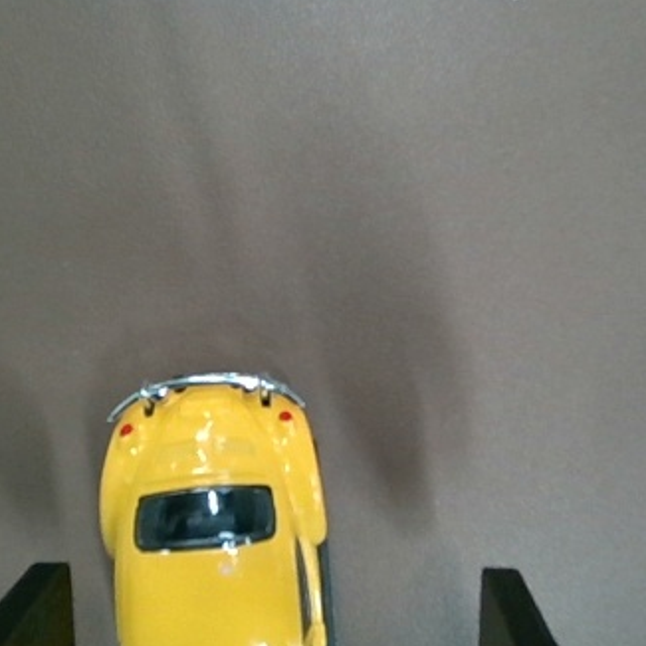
Is the car at (213, 498) rightward of where the gripper currently is?
No
Say the depth of the car at (213, 498).
It's roughly 14.6 cm from the lens.
